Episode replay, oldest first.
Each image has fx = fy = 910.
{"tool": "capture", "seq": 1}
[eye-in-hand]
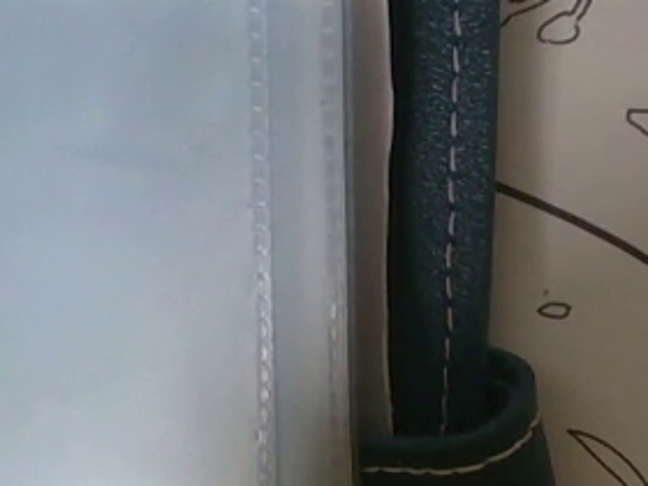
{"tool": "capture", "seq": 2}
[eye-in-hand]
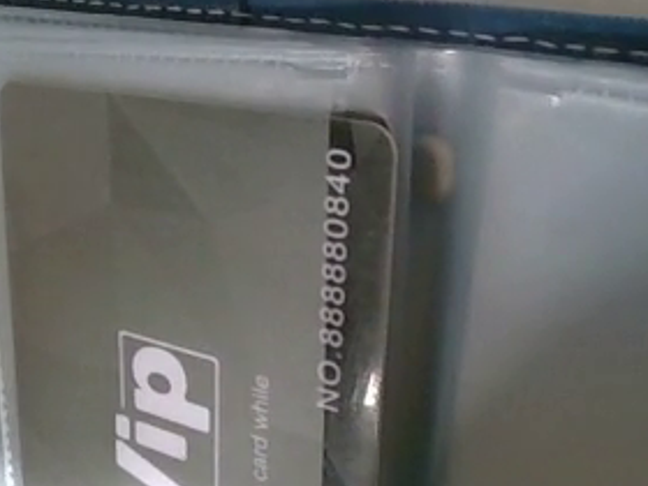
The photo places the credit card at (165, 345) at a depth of 10.4 centimeters.
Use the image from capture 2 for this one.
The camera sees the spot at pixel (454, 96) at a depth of 8.8 centimeters.
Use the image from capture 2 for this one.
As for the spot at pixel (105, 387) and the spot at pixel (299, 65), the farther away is the spot at pixel (105, 387).
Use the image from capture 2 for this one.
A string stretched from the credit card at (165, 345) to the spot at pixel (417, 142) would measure 3.8 centimeters.
